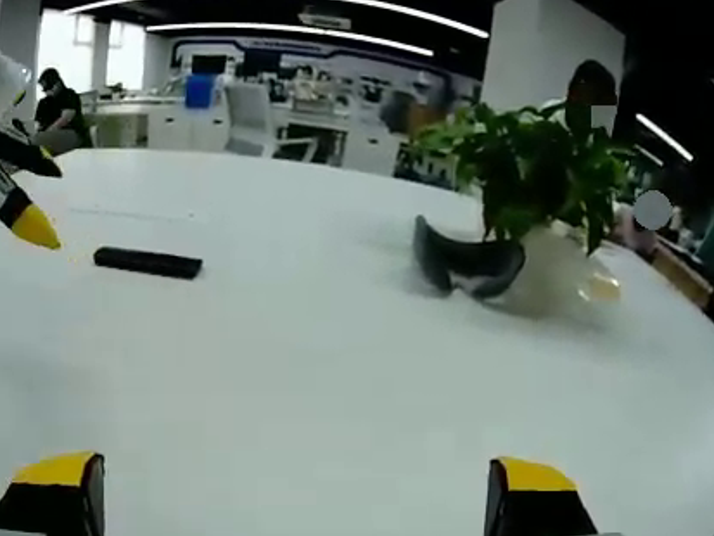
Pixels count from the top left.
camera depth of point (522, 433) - 29.6 centimetres
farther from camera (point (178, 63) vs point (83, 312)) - point (178, 63)
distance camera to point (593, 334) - 50.1 centimetres
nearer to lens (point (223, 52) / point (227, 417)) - point (227, 417)
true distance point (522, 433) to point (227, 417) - 26.7 centimetres
